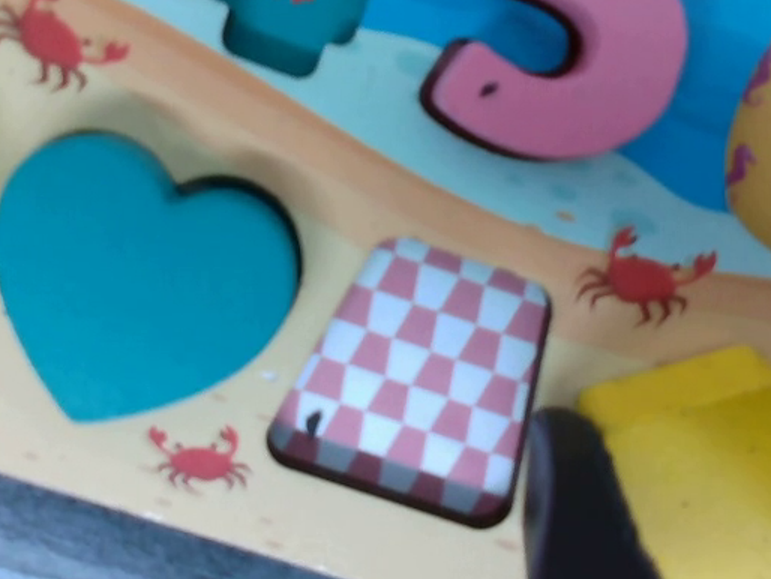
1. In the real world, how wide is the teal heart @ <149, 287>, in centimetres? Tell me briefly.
Measured across, the teal heart @ <149, 287> comes to 3 centimeters.
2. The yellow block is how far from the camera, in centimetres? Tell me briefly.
In this image, the depth of the yellow block is roughly 9 centimeters.
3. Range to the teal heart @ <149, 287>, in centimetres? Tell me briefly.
The distance between the lens and the teal heart @ <149, 287> is 9 centimeters.
